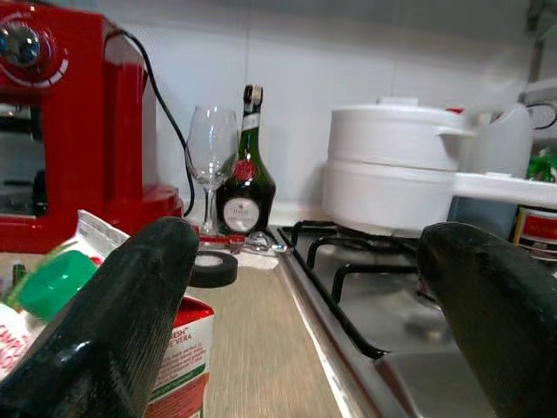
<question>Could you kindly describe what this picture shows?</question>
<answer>The picture shows a kitchen worktop with a red appliance, a carton, a wine glass and a dark green bottle on the left, and a gas hob with white cookware on the right, viewed between two dark gripper fingers.</answer>
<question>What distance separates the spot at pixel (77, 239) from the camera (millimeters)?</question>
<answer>Approximately 176 mm.</answer>
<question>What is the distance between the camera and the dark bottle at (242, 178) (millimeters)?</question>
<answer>Approximately 541 mm.</answer>
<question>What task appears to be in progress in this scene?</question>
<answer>A gripper appears to be reaching across a kitchen counter, although the exact task is unclear.</answer>
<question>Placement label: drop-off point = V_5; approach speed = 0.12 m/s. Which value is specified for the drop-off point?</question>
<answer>V_5</answer>
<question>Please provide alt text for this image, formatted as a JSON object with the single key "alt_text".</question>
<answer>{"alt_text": "A kitchen counter seen between two dark gripper fingers, with a red appliance, a wine glass, a bottle, and white cookware on a gas stove."}</answer>
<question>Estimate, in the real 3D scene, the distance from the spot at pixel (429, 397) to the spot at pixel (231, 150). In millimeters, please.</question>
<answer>Approximately 424 mm.</answer>
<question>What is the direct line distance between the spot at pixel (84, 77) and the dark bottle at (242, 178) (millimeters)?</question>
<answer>Approximately 243 mm.</answer>
